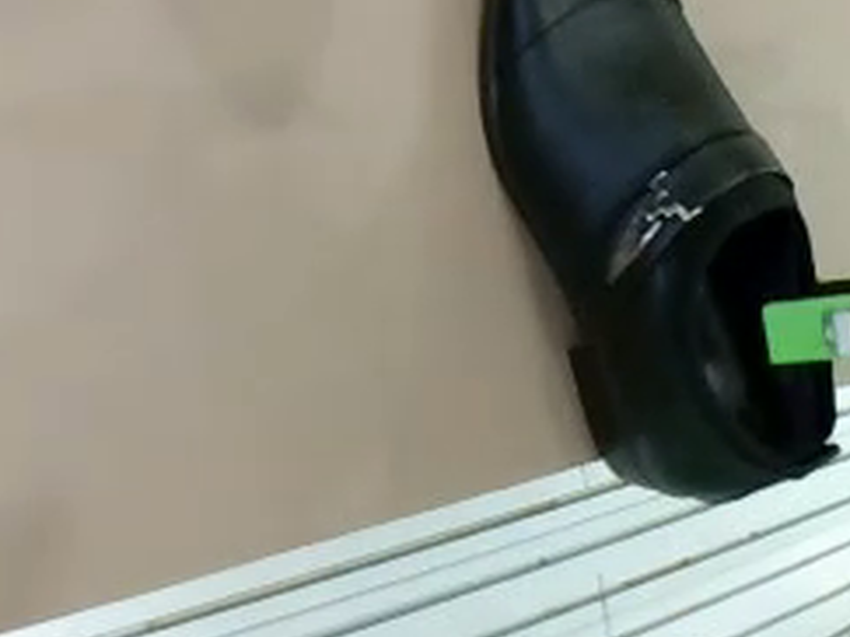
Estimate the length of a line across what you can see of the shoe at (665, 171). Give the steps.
Real size: about 10.0 cm
Edge pixels: (526, 222), (760, 137)
Size in the image = sqrt((760 - 526)^2 + (222 - 137)^2) = 249 px
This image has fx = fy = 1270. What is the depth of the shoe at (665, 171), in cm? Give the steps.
Depth = focal length * real size / size in the image = 1270 * 10.0 / 249 = 51.0 cm
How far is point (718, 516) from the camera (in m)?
0.783
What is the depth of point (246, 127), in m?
0.451
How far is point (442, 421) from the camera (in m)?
0.504
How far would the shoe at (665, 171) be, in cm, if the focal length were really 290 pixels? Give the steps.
Depth = focal length * real size / size in the image = 290 * 10.0 / 249 = 11.6 cm
